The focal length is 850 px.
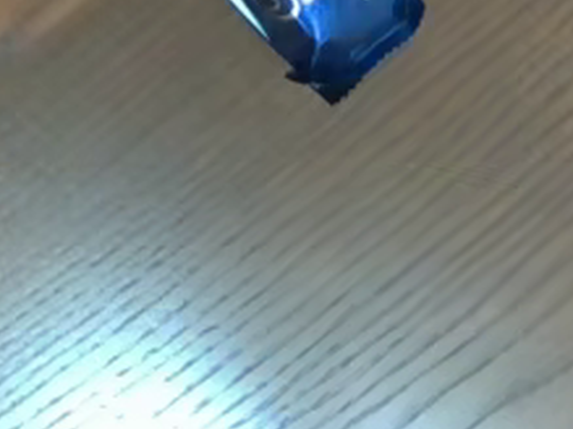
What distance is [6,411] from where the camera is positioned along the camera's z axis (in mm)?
233

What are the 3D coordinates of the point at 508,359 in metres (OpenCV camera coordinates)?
(0.063, 0.041, 0.260)

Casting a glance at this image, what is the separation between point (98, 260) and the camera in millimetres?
227

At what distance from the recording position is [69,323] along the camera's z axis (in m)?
0.23

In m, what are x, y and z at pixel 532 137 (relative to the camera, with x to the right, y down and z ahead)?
(0.067, -0.022, 0.245)

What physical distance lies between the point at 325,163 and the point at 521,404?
94 mm

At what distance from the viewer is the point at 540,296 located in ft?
0.84

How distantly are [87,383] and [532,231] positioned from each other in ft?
0.43

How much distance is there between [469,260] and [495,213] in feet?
0.05

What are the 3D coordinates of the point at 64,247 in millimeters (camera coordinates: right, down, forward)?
(-60, 9, 225)

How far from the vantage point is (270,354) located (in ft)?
0.80

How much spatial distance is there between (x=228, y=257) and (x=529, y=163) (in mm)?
88

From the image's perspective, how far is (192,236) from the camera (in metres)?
0.23

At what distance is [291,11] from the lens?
0.647 feet

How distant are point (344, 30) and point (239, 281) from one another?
0.08 m

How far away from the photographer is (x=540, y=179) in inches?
9.77

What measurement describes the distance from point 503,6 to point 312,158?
6.6 cm

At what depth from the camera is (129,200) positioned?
8.86 inches
